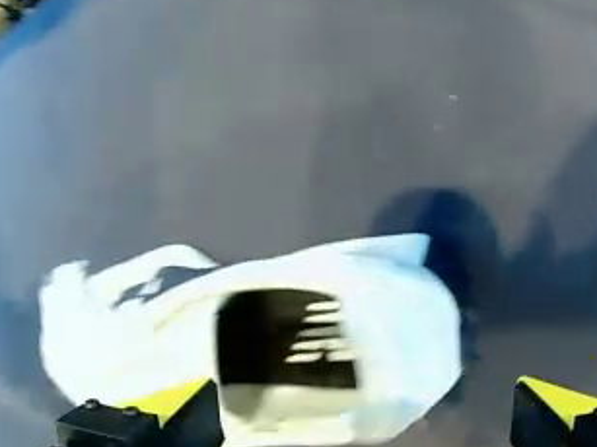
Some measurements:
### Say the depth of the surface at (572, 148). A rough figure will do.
7 inches

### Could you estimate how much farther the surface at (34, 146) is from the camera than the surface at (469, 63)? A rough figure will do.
6 inches

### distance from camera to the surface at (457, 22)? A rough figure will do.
8 inches

